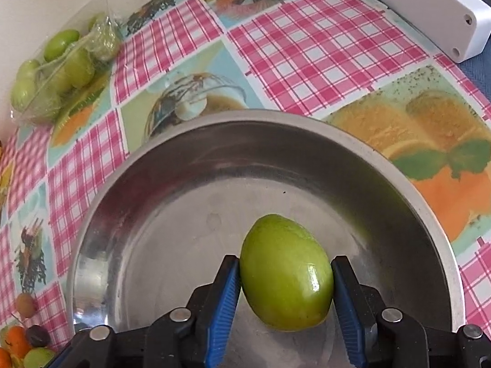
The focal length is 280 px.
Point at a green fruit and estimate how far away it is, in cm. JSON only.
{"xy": [287, 272], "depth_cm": 10.1}
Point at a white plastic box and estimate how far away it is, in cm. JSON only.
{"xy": [431, 2], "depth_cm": 15.0}
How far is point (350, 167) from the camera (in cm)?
13.4
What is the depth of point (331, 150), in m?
0.137
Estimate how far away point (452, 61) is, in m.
0.167
